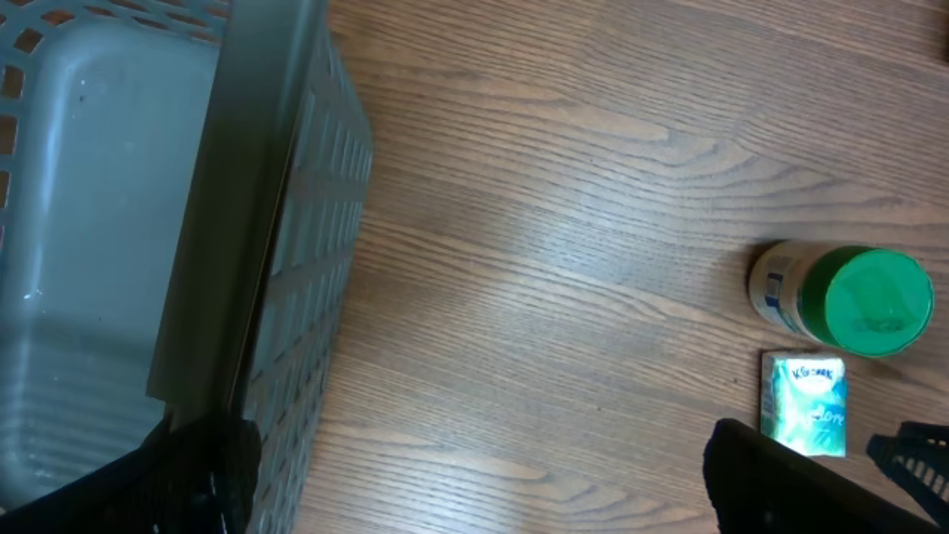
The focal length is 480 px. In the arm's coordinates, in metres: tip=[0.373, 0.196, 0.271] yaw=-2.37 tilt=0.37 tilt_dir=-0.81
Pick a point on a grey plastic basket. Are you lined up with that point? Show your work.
Grey plastic basket: pixel (186, 143)
Spot straight below the gripper: (473, 280)
Error right in the image ≈ -0.213 m
Error up in the image ≈ 0.100 m
Image right, in the arm's axes = (cos(yaw), sin(yaw)) = (cos(-2.37), sin(-2.37)) = (-0.717, -0.697)
Image up, in the arm's axes = (-sin(yaw), cos(yaw)) = (0.697, -0.717)
Move = error right × image right + error up × image up = -0.213 × (-0.717, -0.697) + 0.100 × (0.697, -0.717) = (0.222, 0.077) m
Target = tip + move = (0.373, 0.196) + (0.222, 0.077) = (0.595, 0.273) m
Length of the move = √(0.222² + 0.077²) = 0.235 m
Lined up (within 0.02 m)? 0.235 ≥ 0.02, so no
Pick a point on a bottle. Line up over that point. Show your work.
Bottle: pixel (845, 294)
Spot straight below the gripper: (473, 280)
Error right in the image ≈ 0.223 m
Error up in the image ≈ 0.004 m
Image right, in the arm's axes = (cos(yaw), sin(yaw)) = (cos(-2.37), sin(-2.37)) = (-0.717, -0.697)
Image up, in the arm's axes = (-sin(yaw), cos(yaw)) = (0.697, -0.717)
Move = error right × image right + error up × image up = 0.223 × (-0.717, -0.697) + 0.004 × (0.697, -0.717) = (-0.157, -0.158) m
Target = tip + move = (0.373, 0.196) + (-0.157, -0.158) = (0.216, 0.038) m
Length of the move = √((-0.157)² + (-0.158)²) = 0.223 m
Lined up before moving (within 0.02 m)? 0.223 ≥ 0.02, so no
